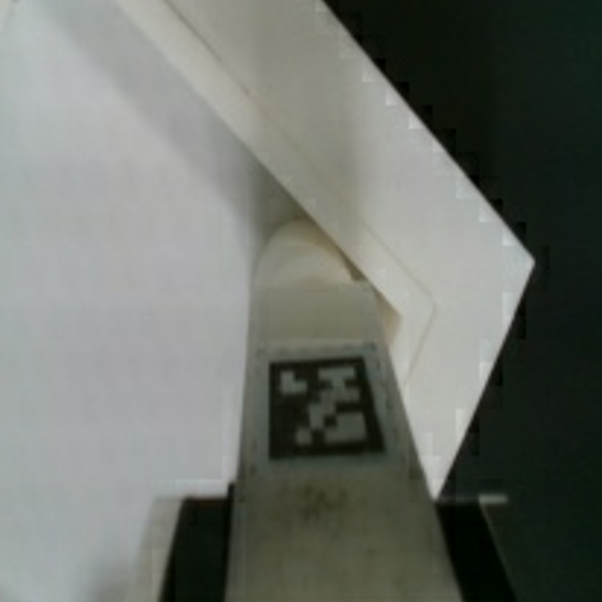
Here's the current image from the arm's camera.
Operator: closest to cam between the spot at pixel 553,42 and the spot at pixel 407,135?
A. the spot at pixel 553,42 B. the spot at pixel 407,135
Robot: B.
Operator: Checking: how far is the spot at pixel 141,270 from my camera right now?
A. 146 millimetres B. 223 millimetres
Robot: A.
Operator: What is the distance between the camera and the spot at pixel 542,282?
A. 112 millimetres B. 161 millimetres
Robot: B.
